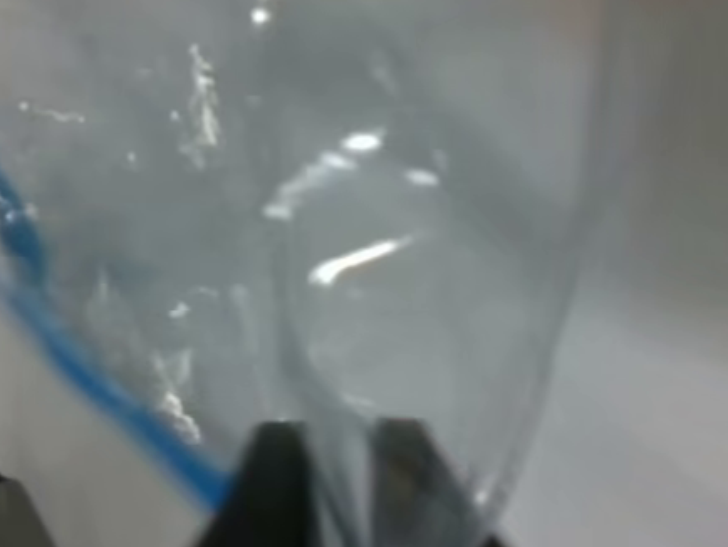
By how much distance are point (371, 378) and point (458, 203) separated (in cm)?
5.2

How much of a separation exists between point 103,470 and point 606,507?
0.26 meters

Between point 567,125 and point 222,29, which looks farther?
point 222,29

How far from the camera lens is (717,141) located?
149 millimetres

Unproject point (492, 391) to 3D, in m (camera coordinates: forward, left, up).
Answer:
(0.199, -0.025, -0.023)

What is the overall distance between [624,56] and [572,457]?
70 millimetres

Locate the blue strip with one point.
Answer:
(37, 312)

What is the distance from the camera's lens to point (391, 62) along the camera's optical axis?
8.30 inches

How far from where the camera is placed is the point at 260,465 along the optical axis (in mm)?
104

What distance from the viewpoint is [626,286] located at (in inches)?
6.57

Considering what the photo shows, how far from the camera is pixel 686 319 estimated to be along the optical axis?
15.8 centimetres

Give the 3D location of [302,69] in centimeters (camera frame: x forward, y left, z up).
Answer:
(23.9, 1.5, 4.9)

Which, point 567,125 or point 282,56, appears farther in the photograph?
point 282,56

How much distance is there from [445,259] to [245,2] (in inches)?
3.76

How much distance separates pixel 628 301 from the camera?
167 mm

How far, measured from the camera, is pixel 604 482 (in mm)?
177

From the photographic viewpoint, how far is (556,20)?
0.17 m
